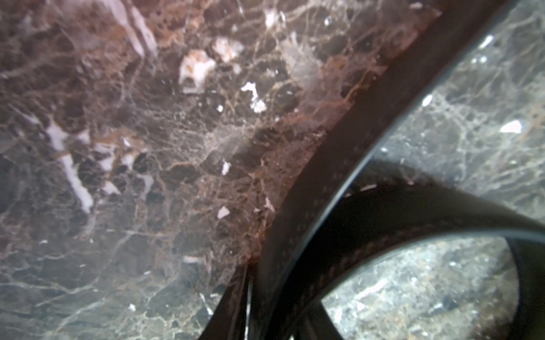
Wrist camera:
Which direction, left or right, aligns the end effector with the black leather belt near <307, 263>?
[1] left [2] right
[2] right
